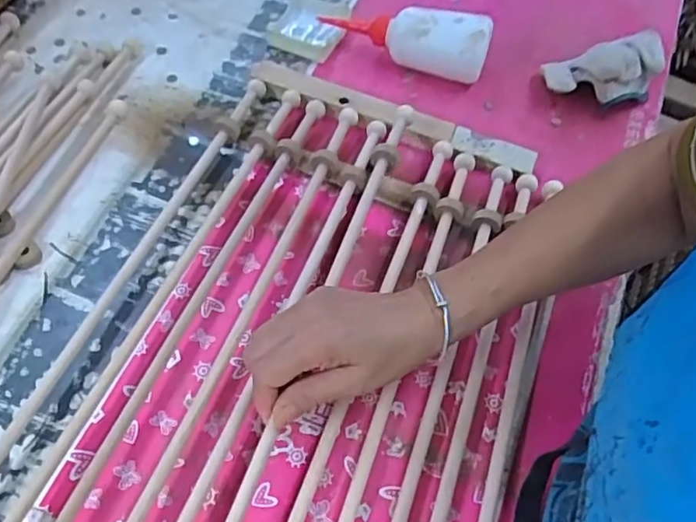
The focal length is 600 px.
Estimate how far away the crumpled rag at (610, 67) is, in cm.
62.8
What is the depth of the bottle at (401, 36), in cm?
62.8
